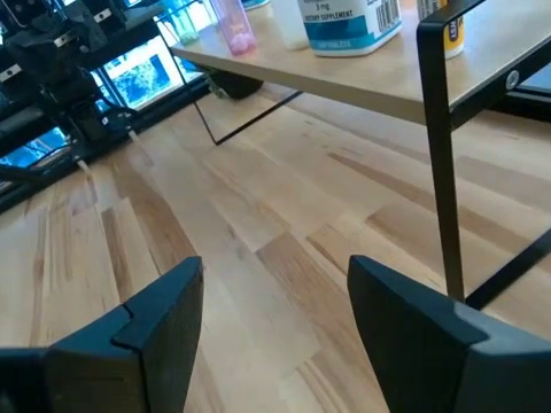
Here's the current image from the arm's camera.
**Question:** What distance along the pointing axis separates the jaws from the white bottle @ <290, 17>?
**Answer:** 18.9 centimeters

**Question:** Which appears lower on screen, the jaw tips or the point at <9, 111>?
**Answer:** the jaw tips

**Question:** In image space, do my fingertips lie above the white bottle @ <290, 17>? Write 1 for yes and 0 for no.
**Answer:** 0

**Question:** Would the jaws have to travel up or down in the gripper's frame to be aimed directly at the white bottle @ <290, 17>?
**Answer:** up

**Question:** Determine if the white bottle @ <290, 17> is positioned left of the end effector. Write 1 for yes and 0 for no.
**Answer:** 0

